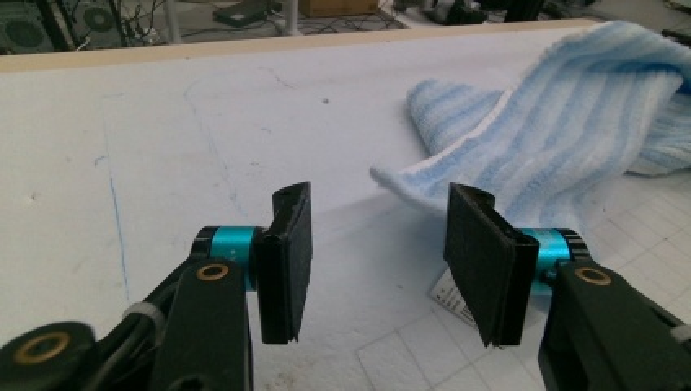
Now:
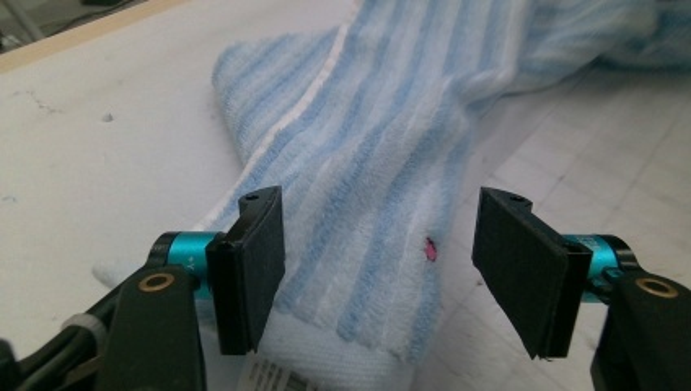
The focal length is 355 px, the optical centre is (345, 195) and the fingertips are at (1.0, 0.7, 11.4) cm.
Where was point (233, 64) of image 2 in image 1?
[429, 91]
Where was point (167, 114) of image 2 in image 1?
[367, 111]
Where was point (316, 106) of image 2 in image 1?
[488, 135]
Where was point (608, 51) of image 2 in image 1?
out of view
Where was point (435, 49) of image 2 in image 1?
[577, 119]
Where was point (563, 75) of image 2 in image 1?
[674, 168]
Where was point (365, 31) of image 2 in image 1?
[522, 99]
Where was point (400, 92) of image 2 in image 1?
[550, 139]
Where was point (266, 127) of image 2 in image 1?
[455, 135]
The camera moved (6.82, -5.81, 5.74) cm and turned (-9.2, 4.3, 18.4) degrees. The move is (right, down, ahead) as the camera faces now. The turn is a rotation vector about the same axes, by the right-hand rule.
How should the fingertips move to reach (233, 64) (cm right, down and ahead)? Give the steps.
Match in image 1: (429, 91)
Lens distortion: small
Without the rotation = (429, 91) rotated by (9.2, -4.3, -18.4) degrees = (358, 9)
Parallax in x = 358 - 233 = 125 px
Pixels from centre = 358 - 345 = 13 px
Depth = (focal length · move right - pixels from centre · move ahead) / parallax = (355 · 6.82 - 13 · 5.74) / 125 = (2421.1 - 74.62) / 125 = 2346.48 / 125 = 18.8 cm
Right of the camera = (x - centre x) · depth / focal length = (233 - 345) · 18.8 / 355 = -5.9 cm
Down from the camera = (y - centre y) · depth / focal length = (64 - 195) · 18.8 / 355 = -6.9 cm
From the fingertips = (right, down, depth) - fingertips = (-5.9, -6.9, 18.8) - (1.0, 0.7, 11.4) = (-6.9, -7.6, 7.4) cm
Would the fingertips close on that exact spot? no
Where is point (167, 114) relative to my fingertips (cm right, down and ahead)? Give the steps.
Match in image 1: (367, 111)
Lens distortion: small
Without the rotation = (367, 111) rotated by (9.2, -4.3, -18.4) degrees = (303, 50)
Parallax in x = 303 - 167 = 136 px
Pixels from centre = 303 - 345 = -42 px
Depth = (focal length · move right - pixels from centre · move ahead) / parallax = (355 · 6.82 - (-42) · 5.74) / 136 = (2421.1 - (-241.08)) / 136 = 2662.18 / 136 = 19.6 cm
Right of the camera = (x - centre x) · depth / focal length = (167 - 345) · 19.6 / 355 = -9.8 cm
Down from the camera = (y - centre y) · depth / focal length = (114 - 195) · 19.6 / 355 = -4.5 cm
From the fingertips = (right, down, depth) - fingertips = (-9.8, -4.5, 19.6) - (1.0, 0.7, 11.4) = (-10.8, -5.2, 8.2) cm
Would the fingertips close on that exact spot? no
